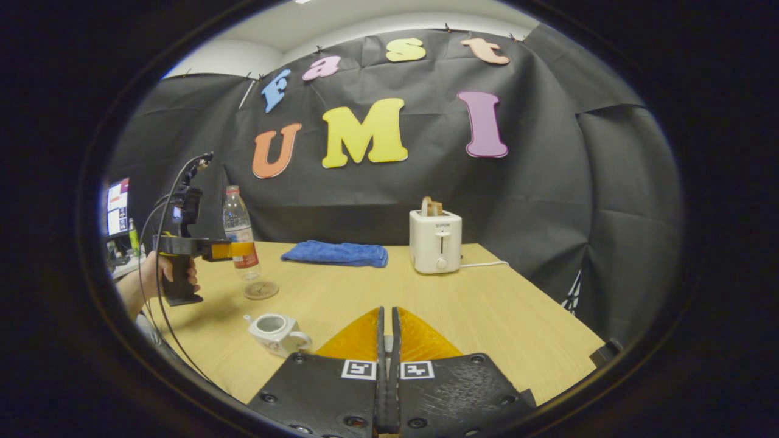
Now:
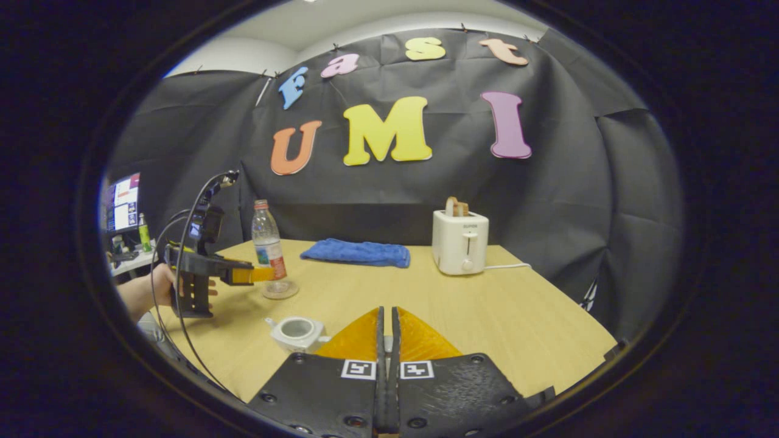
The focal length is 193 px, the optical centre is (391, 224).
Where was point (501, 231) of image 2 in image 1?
[479, 230]
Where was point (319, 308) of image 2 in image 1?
[298, 307]
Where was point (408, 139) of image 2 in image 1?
[385, 141]
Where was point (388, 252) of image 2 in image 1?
[366, 252]
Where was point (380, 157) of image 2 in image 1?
[357, 159]
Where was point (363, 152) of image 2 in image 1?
[340, 155]
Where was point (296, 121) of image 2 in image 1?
[277, 124]
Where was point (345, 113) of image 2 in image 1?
[324, 116]
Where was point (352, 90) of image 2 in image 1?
[332, 93]
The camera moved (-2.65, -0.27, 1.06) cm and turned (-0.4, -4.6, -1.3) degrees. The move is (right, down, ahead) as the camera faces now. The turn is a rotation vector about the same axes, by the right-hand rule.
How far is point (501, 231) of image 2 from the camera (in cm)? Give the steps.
In image 1: (479, 230)
Lens distortion: too large to triangulate
Estimated depth ≈ 63.4 cm
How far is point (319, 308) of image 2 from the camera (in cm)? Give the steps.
In image 1: (298, 307)
Lens distortion: too large to triangulate
Estimated depth ≈ 32.7 cm
